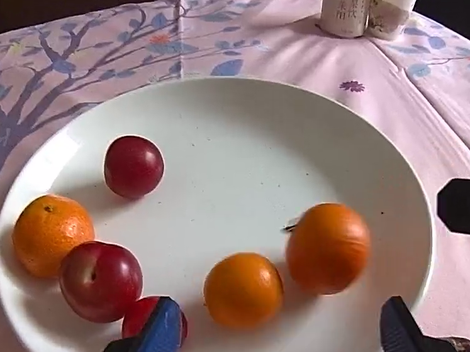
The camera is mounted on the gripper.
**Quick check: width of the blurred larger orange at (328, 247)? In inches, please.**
Just about 1.6 inches.

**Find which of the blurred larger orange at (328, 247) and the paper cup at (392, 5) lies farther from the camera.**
I think the paper cup.

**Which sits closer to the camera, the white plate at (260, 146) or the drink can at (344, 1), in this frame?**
The white plate is closest.

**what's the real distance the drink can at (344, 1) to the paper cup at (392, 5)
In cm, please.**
Looks like 6.9 centimetres.

